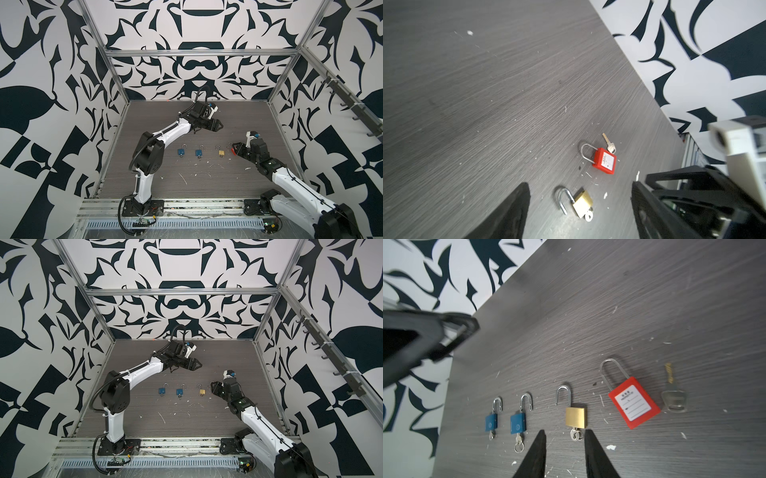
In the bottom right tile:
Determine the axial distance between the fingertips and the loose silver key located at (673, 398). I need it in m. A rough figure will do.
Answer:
0.05 meters
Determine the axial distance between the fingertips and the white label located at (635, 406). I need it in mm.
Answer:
54 millimeters
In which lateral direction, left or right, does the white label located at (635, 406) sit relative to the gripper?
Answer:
right
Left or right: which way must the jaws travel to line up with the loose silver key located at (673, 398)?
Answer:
right
